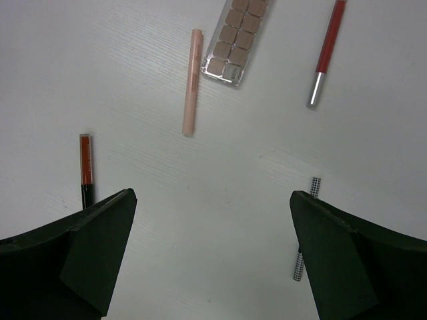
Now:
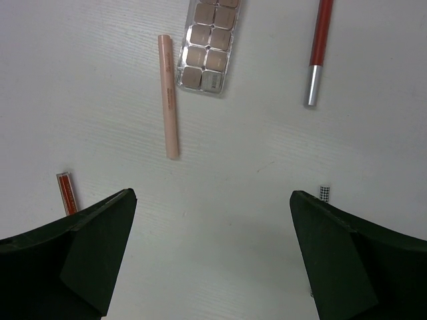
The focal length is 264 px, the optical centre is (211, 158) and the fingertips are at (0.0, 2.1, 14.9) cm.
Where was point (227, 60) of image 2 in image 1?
[247, 58]
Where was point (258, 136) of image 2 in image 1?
[264, 126]
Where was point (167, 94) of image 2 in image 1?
[192, 78]
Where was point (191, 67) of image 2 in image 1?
[216, 58]
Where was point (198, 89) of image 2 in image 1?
[219, 77]
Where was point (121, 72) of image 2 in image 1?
[154, 55]
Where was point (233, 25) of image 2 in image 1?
[256, 31]
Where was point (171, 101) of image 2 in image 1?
[194, 85]
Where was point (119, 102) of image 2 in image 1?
[148, 80]
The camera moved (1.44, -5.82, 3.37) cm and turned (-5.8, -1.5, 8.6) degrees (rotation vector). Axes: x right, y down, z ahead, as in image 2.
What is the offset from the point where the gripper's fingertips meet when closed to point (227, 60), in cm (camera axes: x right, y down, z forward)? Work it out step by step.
Same point in image 1: (247, 58)
Lens distortion: small
Corrected for the turn = (247, 58) rotated by (5.8, 1.5, -8.6) degrees = (238, 21)
Shift in y = 21 - 60 = -39 px
Pixels from centre = 21 - 158 = -137 px
Depth = (focal length * move down - pixels from centre * move ahead) / shift = (264 * (-5.82) - (-137) * 3.37) / (-39) = (-1536.48 - (-461.69)) / (-39) = -1074.79 / (-39) = 27.6 cm
Right of the camera ~ 1.8 cm
Down from the camera ~ -10.4 cm
Offset = (right, down, depth) - fingertips = (1.8, -10.4, 27.6) - (0.0, 2.1, 14.9) = (1.8, -12.5, 12.7) cm
Between the fingers? no
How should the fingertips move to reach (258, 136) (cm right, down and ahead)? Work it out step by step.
Same point in image 1: (264, 126)
Lens distortion: small
Corrected for the turn = (264, 126) rotated by (5.8, 1.5, -8.6) degrees = (265, 90)
Shift in y = 90 - 136 = -46 px
Pixels from centre = 90 - 158 = -68 px
Depth = (focal length * move down - pixels from centre * move ahead) / shift = (264 * (-5.82) - (-68) * 3.37) / (-46) = (-1536.48 - (-229.16)) / (-46) = -1307.32 / (-46) = 28.4 cm
Right of the camera = (x - centre x) * depth / focal length = (258 - 211) * 28.4 / 264 = 5.1 cm
Down from the camera = (y - centre y) * depth / focal length = (136 - 158) * 28.4 / 264 = -2.4 cm
Offset = (right, down, depth) - fingertips = (5.1, -2.4, 28.4) - (0.0, 2.1, 14.9) = (5.1, -4.5, 13.5) cm
Between the fingers? no
